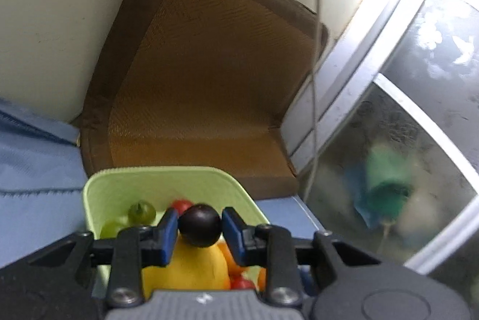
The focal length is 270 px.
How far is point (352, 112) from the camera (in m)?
0.50
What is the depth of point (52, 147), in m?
0.29
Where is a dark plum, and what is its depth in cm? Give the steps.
Location: (200, 224)
Edge pixels: (186, 210), (216, 241)
Apparent size = √((216 - 186)² + (241 - 210)²) = 43 px
Physical size ≈ 2.3 cm
Distance = focal length · physical size / apparent size = 270 · 2.3 / 43 = 14.4 cm
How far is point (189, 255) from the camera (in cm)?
16.6
